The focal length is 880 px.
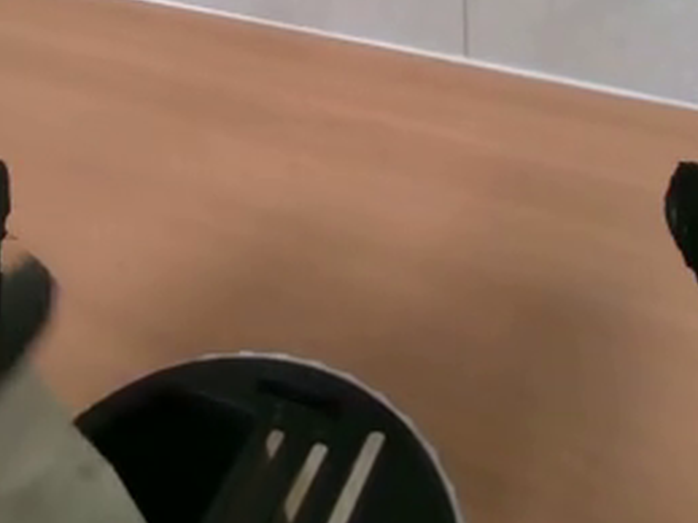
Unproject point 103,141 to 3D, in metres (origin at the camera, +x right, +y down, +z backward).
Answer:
(-0.210, -0.104, -0.739)

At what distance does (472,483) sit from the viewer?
0.49 metres

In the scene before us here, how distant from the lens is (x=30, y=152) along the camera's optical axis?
0.74m

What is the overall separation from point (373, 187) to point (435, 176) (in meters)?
0.05

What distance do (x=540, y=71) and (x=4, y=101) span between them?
48.6 centimetres

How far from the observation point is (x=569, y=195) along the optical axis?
63.1cm

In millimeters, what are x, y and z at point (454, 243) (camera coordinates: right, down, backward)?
(71, -14, -614)

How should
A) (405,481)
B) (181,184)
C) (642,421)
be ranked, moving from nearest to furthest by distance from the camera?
(405,481) < (642,421) < (181,184)

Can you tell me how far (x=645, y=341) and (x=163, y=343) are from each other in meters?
0.30

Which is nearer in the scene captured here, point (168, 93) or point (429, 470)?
point (429, 470)

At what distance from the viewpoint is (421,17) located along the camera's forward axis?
740 millimetres

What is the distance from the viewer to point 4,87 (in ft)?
2.69

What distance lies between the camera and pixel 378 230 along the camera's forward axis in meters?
0.63

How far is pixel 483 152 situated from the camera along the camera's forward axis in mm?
674

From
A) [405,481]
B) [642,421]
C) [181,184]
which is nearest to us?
[405,481]

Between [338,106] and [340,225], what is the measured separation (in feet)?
0.47

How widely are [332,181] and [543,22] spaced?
0.20 metres

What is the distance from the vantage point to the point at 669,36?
2.112ft

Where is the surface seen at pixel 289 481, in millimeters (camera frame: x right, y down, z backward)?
(-18, 66, -273)

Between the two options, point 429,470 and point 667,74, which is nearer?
point 429,470

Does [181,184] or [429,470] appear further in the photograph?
[181,184]

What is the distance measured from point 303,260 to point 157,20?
1.252ft

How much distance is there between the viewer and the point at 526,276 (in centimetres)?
58.4
